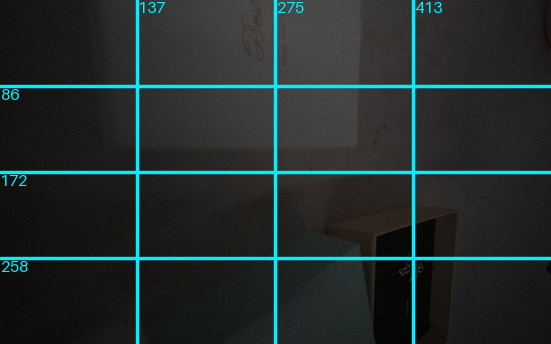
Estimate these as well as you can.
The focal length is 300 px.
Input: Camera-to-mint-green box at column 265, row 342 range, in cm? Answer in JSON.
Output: {"result_cm": 10.0}
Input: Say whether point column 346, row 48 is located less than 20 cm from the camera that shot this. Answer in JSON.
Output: {"result": true}
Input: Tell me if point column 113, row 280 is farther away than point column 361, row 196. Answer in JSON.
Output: {"result": false}
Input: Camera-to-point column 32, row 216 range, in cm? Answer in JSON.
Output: {"result_cm": 8.9}
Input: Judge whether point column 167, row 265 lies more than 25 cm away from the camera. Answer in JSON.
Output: {"result": false}
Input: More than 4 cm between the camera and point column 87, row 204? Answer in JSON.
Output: {"result": true}
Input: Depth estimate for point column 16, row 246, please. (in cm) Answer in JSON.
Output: {"result_cm": 8.6}
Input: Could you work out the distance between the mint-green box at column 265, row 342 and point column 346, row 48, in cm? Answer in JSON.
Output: {"result_cm": 10.7}
